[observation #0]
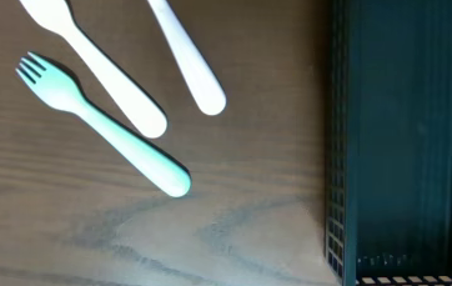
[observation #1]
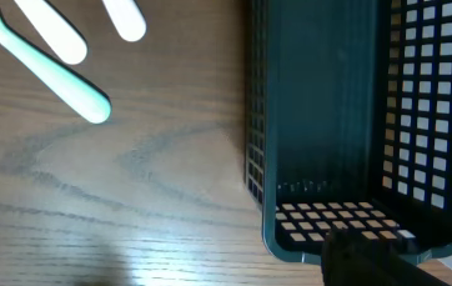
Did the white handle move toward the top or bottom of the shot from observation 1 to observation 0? bottom
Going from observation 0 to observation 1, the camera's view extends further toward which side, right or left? right
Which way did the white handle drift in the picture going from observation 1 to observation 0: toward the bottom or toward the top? toward the bottom
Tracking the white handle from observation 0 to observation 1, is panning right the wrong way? yes
